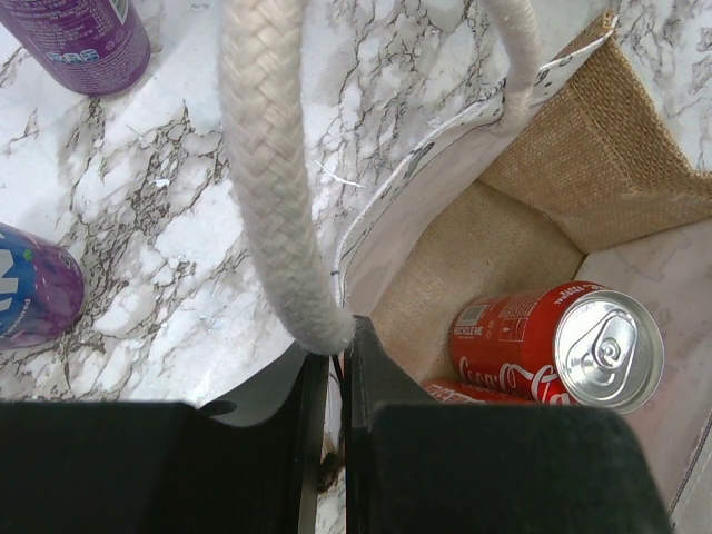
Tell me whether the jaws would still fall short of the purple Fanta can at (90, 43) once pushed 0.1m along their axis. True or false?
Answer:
true
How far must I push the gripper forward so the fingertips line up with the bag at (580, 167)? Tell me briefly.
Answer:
Close to 0.095m.
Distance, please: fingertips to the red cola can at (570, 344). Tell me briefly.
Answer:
Estimated at 0.105m.
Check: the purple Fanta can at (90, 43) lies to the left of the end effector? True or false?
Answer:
true
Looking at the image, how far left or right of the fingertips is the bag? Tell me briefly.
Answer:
About 0.117m to the right.
